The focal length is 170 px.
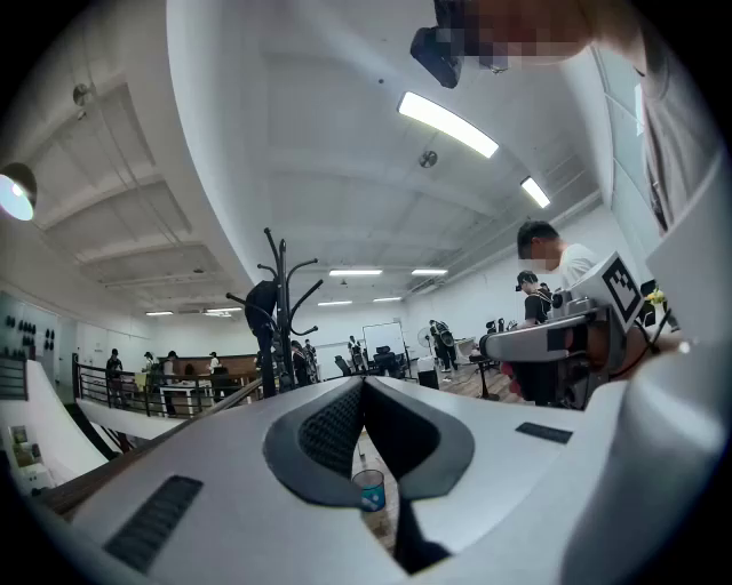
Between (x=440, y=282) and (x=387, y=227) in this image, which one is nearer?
(x=387, y=227)

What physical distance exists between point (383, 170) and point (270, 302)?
245.0cm

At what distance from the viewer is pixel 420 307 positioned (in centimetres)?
615.8

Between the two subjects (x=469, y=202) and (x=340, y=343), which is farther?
(x=340, y=343)

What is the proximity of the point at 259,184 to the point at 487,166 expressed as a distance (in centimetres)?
347.6

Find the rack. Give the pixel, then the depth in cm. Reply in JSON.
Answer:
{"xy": [283, 307], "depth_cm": 54.8}

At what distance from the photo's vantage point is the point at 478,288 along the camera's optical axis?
4.673m

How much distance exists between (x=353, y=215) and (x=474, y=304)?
14.318ft

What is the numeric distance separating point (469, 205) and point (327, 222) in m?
2.859

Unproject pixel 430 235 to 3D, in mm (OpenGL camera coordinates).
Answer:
(1599, 1389, -3951)

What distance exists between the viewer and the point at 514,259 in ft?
11.912

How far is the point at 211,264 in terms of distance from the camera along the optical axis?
2.931 meters

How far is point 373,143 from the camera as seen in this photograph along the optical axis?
1.731m

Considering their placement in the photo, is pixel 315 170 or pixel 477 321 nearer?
pixel 315 170

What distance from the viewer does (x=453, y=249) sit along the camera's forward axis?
4.538 meters

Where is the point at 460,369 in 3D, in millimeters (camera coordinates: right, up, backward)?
(2616, -2123, -4165)

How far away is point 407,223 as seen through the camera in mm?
3393

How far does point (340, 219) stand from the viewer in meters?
2.991
